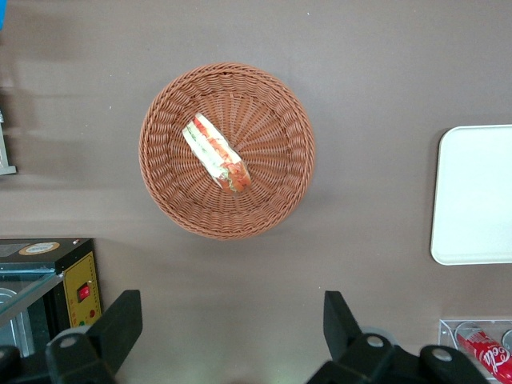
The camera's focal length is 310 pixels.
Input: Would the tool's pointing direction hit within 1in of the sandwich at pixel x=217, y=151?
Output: No.
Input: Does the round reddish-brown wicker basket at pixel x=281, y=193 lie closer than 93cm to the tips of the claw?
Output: Yes.
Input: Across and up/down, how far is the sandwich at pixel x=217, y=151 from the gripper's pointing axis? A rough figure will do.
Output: Left: 5cm; up: 7cm.
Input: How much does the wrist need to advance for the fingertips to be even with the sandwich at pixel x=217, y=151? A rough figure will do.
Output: 32cm.
